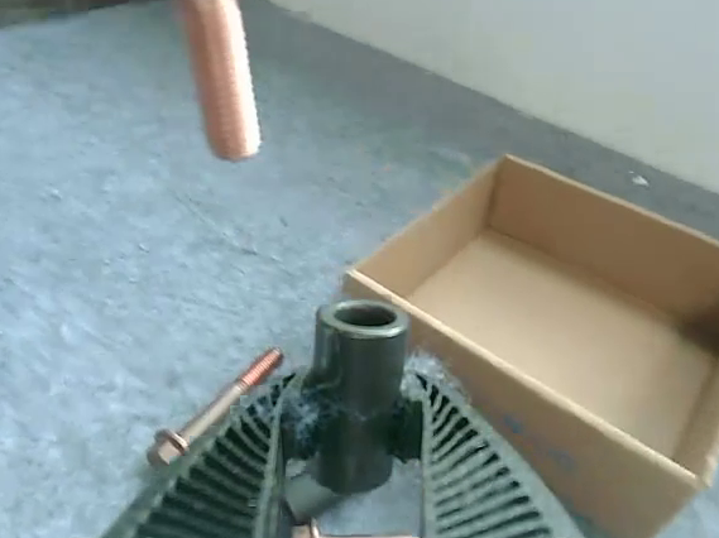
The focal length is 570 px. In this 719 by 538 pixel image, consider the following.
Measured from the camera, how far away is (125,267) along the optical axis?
0.324m

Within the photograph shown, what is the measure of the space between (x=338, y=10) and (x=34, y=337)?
0.465 meters

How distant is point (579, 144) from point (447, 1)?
17.6 cm

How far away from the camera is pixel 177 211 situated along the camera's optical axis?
367mm

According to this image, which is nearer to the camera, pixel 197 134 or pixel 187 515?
pixel 187 515

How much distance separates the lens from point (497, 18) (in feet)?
1.583

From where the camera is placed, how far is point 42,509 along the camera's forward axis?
0.220 m

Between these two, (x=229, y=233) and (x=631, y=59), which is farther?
(x=631, y=59)

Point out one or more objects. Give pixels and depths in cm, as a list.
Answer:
- black sleeve (362, 337): 10.1 cm

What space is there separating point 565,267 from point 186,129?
0.976 ft

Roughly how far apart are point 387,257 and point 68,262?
18.2 cm

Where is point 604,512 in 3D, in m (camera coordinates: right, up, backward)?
(0.093, -0.092, -0.212)

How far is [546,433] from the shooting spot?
21.2 centimetres

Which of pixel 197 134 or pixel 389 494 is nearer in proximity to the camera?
pixel 389 494

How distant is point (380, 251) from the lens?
0.265m

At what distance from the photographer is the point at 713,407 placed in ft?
0.767

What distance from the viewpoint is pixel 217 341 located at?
0.286m

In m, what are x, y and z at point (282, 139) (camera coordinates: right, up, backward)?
(-0.059, 0.100, -0.444)
